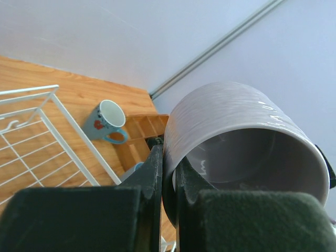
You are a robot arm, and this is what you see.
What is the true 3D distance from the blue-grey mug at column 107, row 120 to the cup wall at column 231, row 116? 48.2 cm
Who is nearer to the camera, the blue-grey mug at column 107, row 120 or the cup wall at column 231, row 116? the cup wall
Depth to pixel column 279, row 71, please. 77.3 cm
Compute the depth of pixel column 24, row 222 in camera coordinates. 3.1 cm
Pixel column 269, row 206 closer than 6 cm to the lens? yes
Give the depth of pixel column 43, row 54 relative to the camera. 53.1 cm
